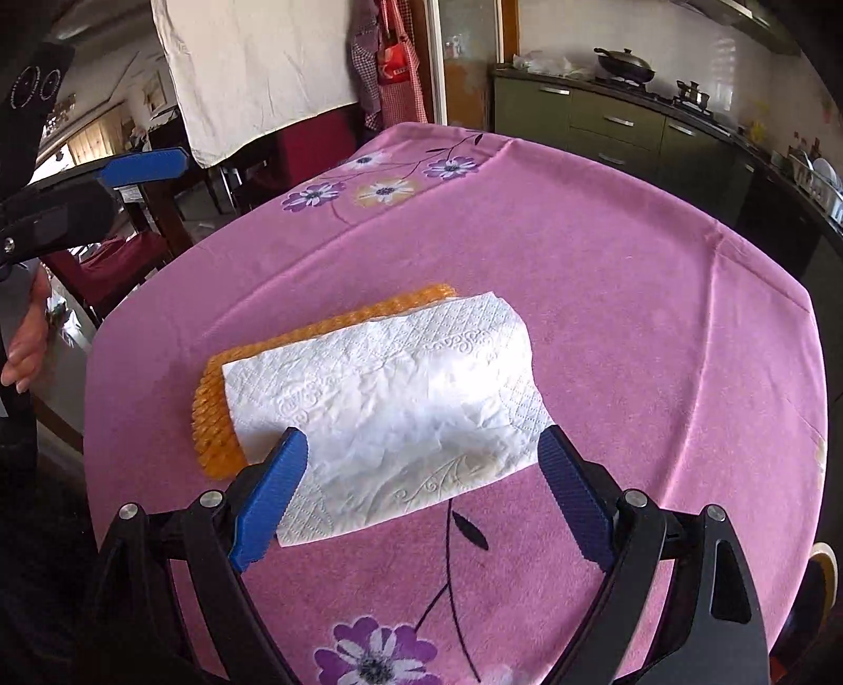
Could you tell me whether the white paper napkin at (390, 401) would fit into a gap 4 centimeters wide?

Nope.

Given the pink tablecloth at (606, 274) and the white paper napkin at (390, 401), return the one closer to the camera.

The white paper napkin is closest.

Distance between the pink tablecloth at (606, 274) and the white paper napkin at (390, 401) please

About 0.176 meters, straight-line.

